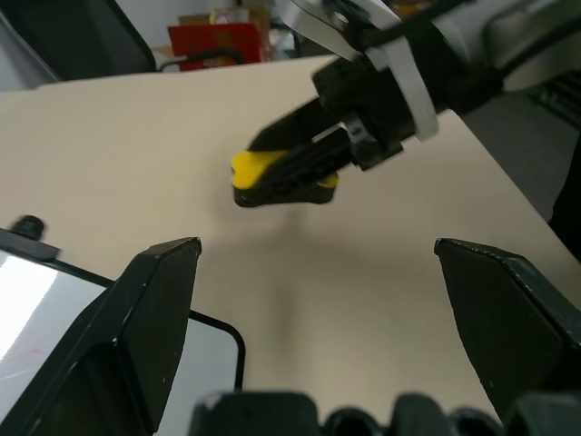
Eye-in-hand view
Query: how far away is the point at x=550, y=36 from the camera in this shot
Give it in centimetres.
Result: 15.0 centimetres.
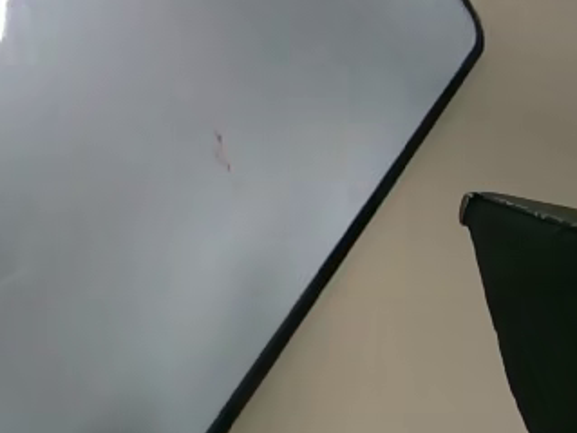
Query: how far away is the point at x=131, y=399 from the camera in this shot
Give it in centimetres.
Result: 15.1 centimetres.
